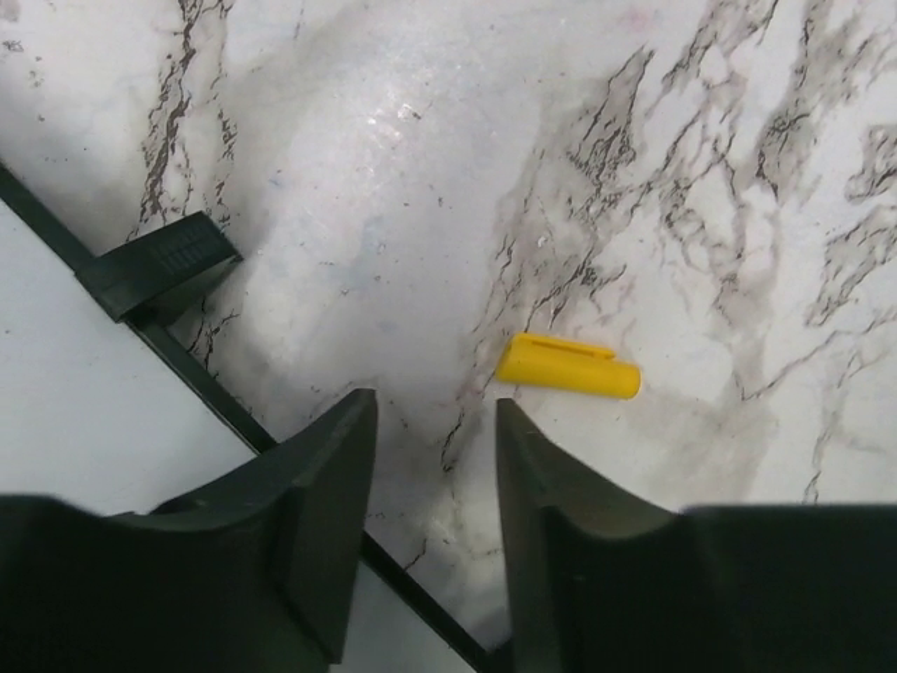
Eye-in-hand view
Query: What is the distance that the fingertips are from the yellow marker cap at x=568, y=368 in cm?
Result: 4 centimeters
